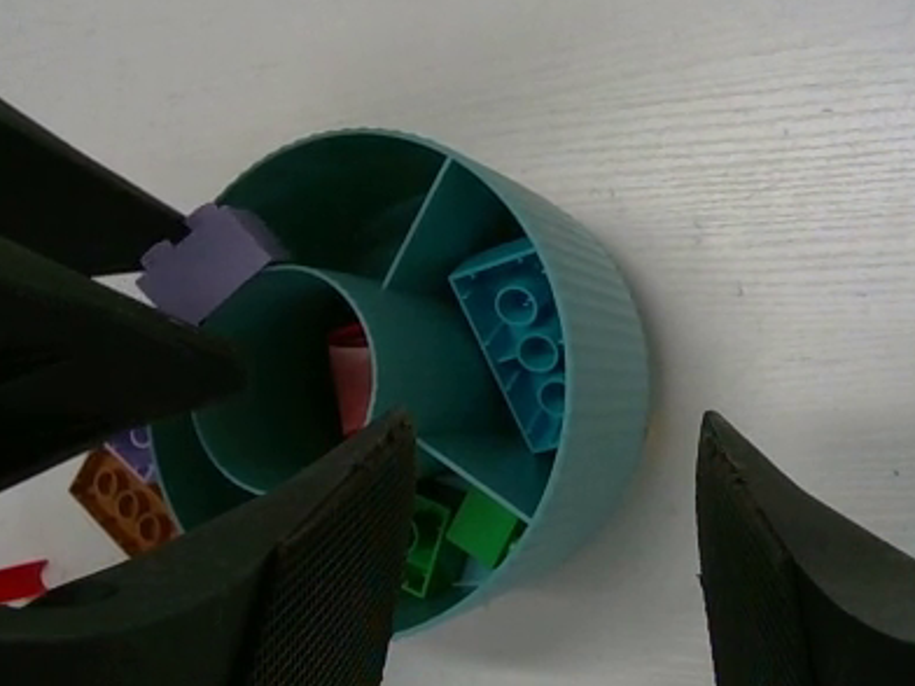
What's the fingertip-to-target distance if the target is the green brick at column 428, row 542 (centimetres)? 17.3 cm
